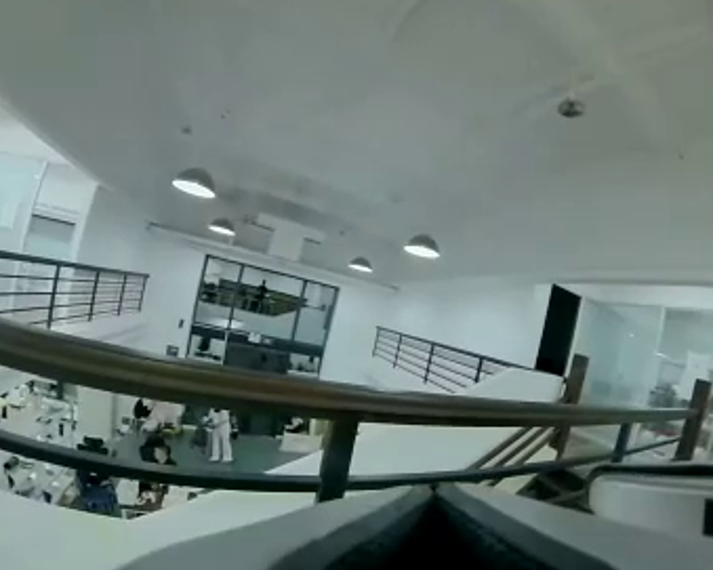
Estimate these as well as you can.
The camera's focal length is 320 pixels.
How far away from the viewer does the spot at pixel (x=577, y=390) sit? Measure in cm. around 309.6 centimetres
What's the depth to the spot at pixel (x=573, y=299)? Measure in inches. around 180.8 inches
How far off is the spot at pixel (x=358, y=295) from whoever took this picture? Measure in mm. around 7125 millimetres
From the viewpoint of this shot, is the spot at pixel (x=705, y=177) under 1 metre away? nope
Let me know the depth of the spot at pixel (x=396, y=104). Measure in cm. around 360.9 centimetres
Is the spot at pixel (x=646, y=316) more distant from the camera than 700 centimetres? nope
